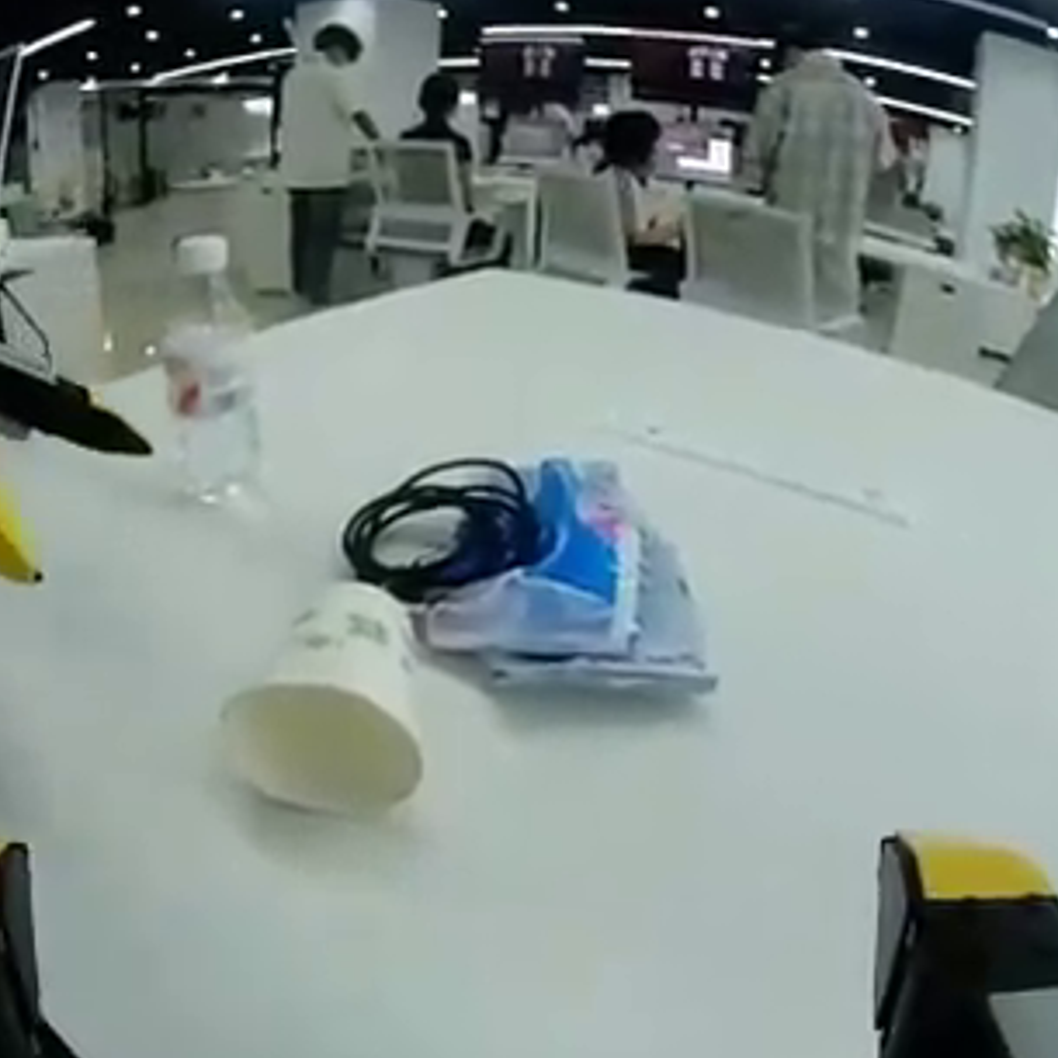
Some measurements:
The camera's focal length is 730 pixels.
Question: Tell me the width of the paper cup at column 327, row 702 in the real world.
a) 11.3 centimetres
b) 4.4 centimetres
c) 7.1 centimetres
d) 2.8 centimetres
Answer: c)

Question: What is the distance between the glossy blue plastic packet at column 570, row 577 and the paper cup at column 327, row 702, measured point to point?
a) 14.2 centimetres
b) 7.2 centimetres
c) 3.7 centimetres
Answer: a)

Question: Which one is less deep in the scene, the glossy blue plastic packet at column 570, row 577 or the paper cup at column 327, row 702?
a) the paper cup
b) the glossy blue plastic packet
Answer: a)

